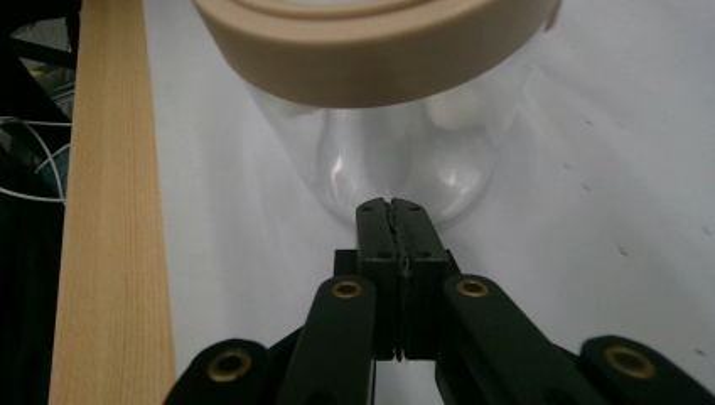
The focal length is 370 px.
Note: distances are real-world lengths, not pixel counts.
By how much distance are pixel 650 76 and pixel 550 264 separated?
0.096 metres

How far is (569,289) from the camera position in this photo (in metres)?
0.124

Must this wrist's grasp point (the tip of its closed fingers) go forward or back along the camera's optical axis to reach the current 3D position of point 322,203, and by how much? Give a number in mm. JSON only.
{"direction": "forward", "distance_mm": 44}

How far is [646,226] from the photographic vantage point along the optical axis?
128 millimetres

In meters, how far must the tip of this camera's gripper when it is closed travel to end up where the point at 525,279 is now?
0.056

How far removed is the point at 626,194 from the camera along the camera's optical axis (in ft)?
0.440

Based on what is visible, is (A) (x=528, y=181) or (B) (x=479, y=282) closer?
(B) (x=479, y=282)

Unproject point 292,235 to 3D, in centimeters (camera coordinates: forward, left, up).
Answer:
(15.1, 2.6, -1.3)

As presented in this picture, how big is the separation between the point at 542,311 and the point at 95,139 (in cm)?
23.0

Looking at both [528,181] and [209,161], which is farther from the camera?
[209,161]

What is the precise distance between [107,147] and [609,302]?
237mm

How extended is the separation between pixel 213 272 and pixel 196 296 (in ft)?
0.036

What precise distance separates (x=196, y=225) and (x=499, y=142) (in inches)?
5.31

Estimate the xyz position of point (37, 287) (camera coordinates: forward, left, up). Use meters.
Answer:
(0.192, 0.169, -0.045)

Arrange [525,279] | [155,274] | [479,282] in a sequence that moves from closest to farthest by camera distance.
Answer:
[479,282], [525,279], [155,274]

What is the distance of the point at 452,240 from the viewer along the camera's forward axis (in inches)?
5.48

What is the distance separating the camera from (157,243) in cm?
16.0

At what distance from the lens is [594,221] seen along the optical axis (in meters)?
0.132

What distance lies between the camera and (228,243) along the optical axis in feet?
0.505

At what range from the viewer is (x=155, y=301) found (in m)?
0.149

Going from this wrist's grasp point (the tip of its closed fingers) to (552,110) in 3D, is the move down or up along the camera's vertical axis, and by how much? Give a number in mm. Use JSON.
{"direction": "up", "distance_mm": 48}

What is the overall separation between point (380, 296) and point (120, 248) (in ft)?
0.454

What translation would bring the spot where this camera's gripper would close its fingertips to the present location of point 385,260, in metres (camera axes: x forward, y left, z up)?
(-0.034, 0.003, -0.004)

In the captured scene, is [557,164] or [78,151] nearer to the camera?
[557,164]

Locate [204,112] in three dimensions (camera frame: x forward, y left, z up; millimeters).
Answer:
(187, 78, 47)

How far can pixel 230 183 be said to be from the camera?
16.6 cm

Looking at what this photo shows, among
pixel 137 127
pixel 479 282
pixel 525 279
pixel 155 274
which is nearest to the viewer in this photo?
pixel 479 282
